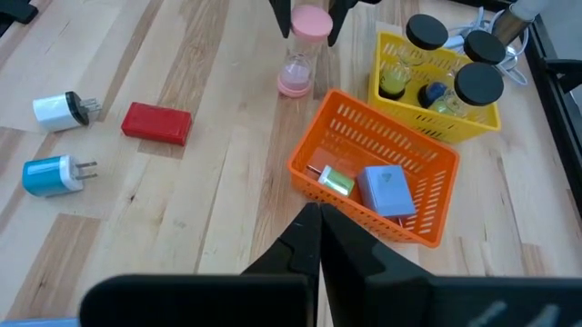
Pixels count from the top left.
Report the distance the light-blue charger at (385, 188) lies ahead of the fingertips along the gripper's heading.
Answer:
About 0.182 meters
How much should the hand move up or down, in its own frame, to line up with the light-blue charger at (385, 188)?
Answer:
Down: 0.073 meters
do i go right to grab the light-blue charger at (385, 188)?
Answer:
Yes
